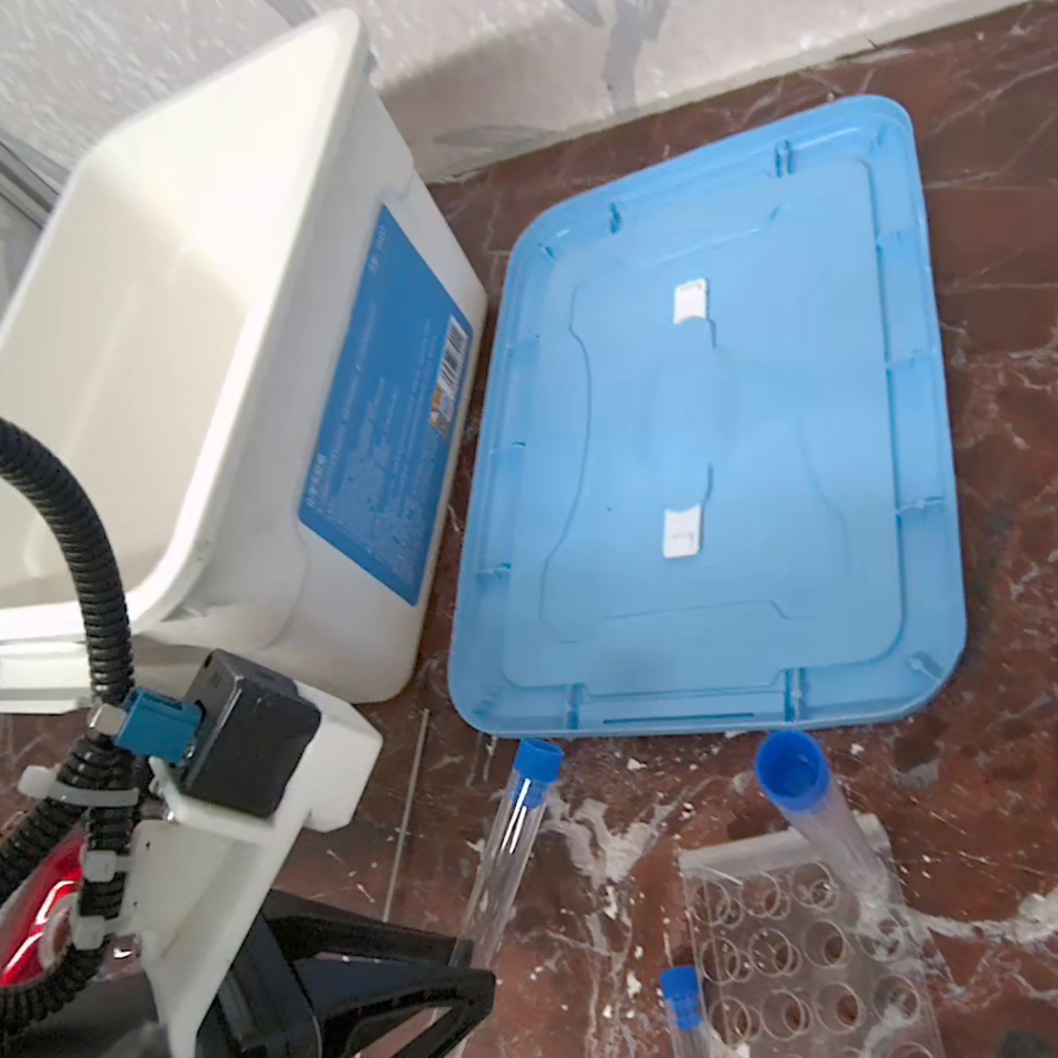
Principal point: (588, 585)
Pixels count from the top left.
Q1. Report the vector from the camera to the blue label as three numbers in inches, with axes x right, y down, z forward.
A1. (-3.7, -4.2, 17.3)

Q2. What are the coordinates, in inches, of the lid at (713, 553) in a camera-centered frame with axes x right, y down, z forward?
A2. (2.8, -0.9, 15.4)

